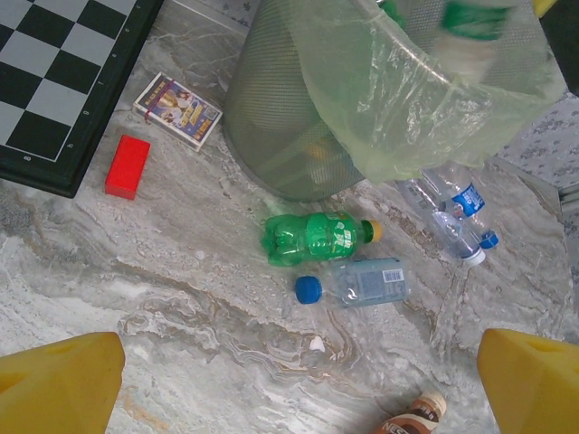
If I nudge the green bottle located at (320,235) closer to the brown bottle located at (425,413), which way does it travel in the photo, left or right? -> Right
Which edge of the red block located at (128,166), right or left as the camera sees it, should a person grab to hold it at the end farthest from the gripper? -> Left
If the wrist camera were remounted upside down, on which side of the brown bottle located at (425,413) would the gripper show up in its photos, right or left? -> Right
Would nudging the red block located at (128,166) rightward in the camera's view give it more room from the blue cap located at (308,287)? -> No
